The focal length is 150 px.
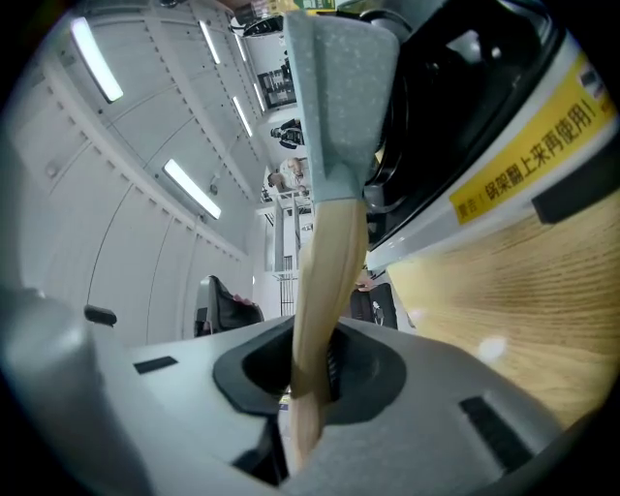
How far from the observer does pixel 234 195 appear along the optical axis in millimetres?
3466

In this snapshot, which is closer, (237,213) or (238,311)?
(238,311)

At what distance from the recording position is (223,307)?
205mm

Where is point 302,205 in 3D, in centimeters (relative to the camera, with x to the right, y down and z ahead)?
(-22.4, -101.5, 381.7)

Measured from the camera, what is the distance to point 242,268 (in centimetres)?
345.8

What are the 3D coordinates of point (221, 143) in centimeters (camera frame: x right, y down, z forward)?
(-207.4, -231.3, 267.2)

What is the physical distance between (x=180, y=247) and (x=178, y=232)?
22.1 centimetres

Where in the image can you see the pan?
[455,107]

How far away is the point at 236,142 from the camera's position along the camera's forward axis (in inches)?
140.00

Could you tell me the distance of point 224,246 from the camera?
268.9 centimetres

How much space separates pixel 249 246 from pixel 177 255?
7.388ft

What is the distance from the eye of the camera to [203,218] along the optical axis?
2319mm

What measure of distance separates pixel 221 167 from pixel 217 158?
0.222m

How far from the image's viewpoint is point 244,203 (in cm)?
398.7

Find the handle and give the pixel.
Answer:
[334,263]

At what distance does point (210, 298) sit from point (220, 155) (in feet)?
13.013

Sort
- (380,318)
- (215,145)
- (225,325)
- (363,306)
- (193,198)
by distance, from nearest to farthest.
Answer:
1. (225,325)
2. (380,318)
3. (363,306)
4. (193,198)
5. (215,145)

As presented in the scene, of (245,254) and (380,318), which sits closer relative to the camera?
(380,318)

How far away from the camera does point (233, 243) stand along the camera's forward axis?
10.649ft
